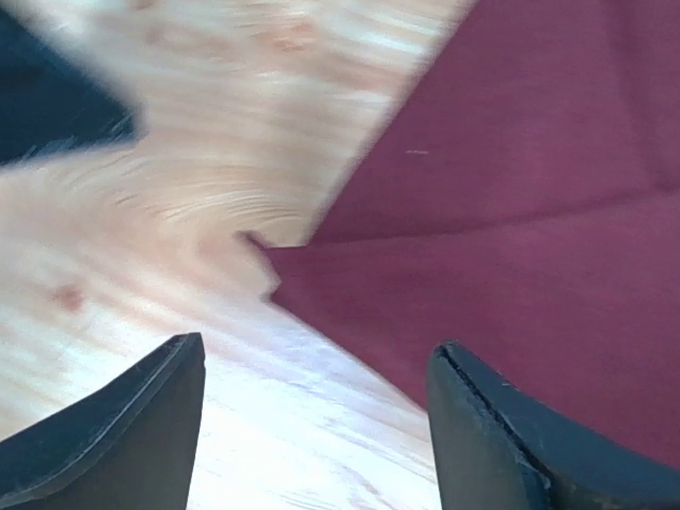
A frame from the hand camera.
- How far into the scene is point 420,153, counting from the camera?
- 12 in
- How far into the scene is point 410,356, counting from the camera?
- 12 in
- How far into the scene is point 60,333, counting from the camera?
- 13 in
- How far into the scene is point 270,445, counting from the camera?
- 12 in
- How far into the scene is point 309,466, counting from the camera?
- 12 in
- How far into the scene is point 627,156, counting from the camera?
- 12 in
